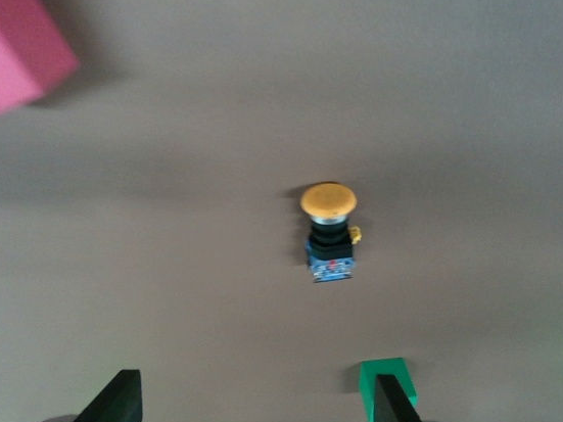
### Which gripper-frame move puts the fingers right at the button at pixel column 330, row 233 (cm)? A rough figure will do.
Relative to the gripper's fingertips, the button at pixel column 330, row 233 is positioned 5 cm to the right, 6 cm up and 14 cm forward.

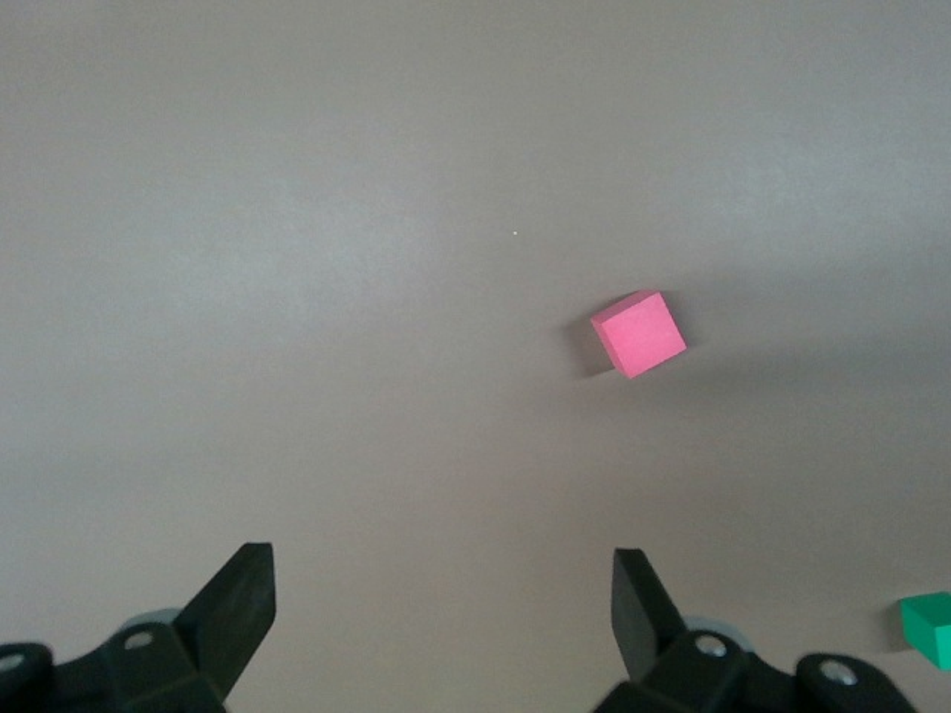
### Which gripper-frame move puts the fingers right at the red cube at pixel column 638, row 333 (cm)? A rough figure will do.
Relative to the gripper's fingertips, the red cube at pixel column 638, row 333 is positioned 15 cm to the right, 6 cm up and 37 cm forward.

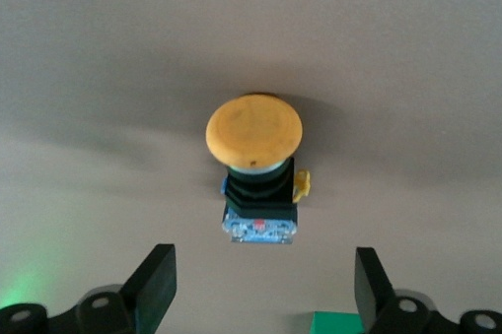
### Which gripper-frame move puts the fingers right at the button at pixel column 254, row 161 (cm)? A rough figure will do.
Relative to the gripper's fingertips, the button at pixel column 254, row 161 is positioned 0 cm to the left, 5 cm up and 2 cm back.

